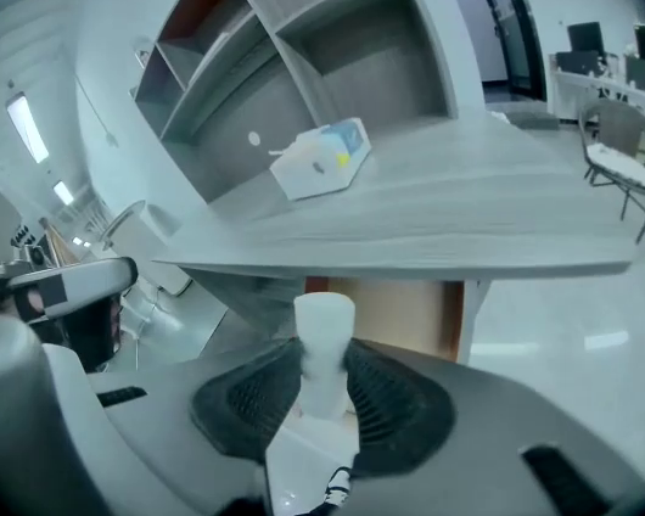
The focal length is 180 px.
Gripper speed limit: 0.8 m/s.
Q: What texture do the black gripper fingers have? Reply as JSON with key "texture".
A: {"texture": "ribbed"}
Q: how far away is the surface at <194, 302> from the camera in this shot
A: 41.9 inches
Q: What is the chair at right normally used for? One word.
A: Sitting
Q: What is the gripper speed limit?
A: 0.8 m/s
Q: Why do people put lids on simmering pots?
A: A lid keeps heat and moisture in, so food cooks faster.
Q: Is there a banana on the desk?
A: No, there isn't.
Q: Depth to the spot near <325, 324>, please.
A: 4.0 inches
Q: Depth reading at the surface at <273, 362>?
A: 3.3 inches
